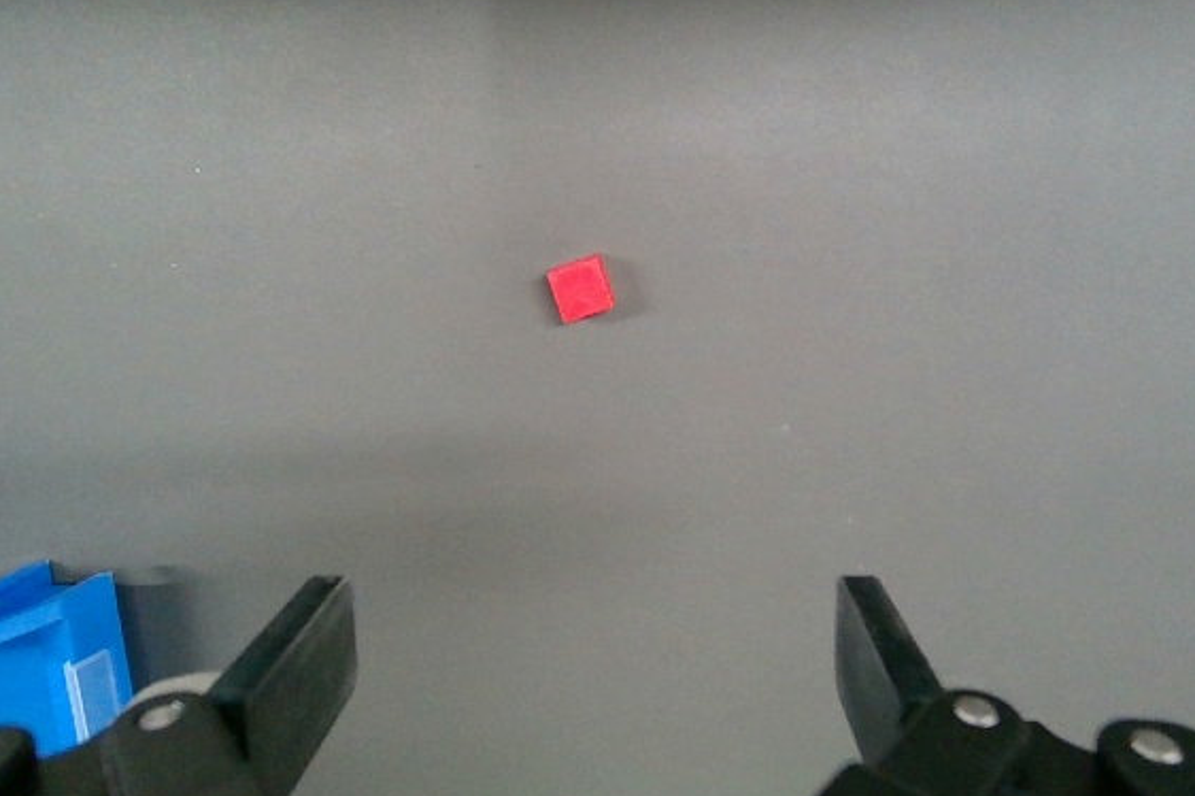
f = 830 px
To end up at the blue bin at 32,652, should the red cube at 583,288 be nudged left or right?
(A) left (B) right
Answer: (A)
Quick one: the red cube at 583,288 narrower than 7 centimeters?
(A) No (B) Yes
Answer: (B)
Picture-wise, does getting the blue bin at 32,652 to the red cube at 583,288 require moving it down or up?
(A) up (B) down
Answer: (A)
